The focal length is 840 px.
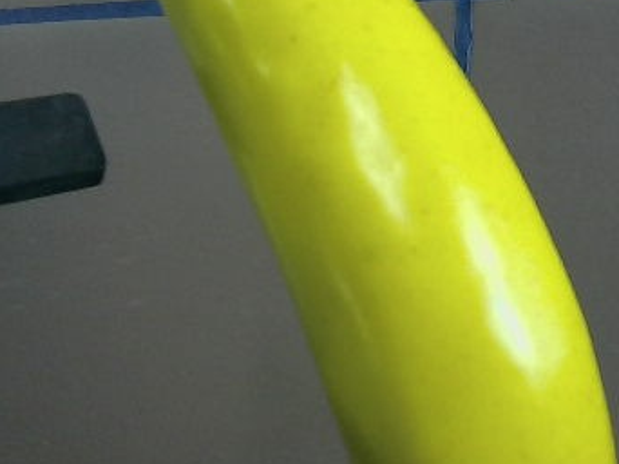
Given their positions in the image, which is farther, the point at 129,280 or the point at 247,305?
the point at 129,280

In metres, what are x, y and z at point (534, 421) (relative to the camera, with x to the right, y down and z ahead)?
(0.029, 0.024, 0.108)

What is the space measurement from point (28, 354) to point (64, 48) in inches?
7.16

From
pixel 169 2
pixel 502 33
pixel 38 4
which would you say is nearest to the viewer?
pixel 169 2

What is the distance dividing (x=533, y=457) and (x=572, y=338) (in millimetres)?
17

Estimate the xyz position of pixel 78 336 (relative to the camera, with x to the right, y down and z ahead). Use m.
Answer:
(-0.131, 0.058, 0.505)

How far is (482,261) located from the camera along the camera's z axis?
0.360 ft

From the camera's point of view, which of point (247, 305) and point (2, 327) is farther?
point (2, 327)

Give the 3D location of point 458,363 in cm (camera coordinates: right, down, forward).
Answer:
(1.9, 1.7, 10.9)

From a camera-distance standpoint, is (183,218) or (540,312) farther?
(183,218)

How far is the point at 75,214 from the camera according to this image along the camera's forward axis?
508 millimetres

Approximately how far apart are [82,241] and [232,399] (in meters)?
0.131

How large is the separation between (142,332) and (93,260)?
0.053 meters

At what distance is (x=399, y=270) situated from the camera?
11.1cm

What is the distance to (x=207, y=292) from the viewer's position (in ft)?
1.541

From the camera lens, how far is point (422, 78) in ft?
0.391

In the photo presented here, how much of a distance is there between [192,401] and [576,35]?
0.913 ft

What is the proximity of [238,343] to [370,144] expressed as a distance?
1.171ft

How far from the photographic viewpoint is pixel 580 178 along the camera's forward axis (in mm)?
385

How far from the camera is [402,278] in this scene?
0.111 meters

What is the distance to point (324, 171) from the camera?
0.116 metres

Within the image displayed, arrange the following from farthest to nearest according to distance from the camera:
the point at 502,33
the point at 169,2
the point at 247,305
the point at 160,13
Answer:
the point at 160,13 → the point at 247,305 → the point at 502,33 → the point at 169,2

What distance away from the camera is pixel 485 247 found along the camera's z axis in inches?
4.35
